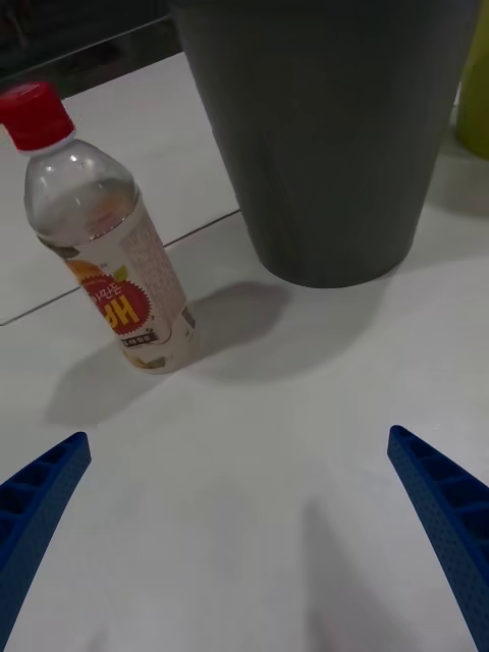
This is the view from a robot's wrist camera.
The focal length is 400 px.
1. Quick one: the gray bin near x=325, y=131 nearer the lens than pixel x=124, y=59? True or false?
true
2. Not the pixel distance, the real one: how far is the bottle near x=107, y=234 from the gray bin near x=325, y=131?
14.0 cm
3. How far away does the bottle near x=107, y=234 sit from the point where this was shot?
22.8 cm
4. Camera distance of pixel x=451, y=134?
47.4 cm
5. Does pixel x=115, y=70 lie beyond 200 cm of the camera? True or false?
true
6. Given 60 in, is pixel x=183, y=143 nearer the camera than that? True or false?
true
